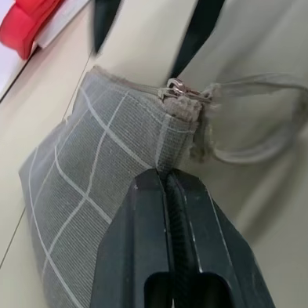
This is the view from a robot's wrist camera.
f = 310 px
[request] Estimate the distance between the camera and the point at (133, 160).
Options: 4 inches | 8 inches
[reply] 4 inches
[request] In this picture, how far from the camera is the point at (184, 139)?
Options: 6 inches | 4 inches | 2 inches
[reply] 4 inches
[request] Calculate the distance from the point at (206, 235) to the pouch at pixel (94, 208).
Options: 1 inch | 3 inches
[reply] 3 inches
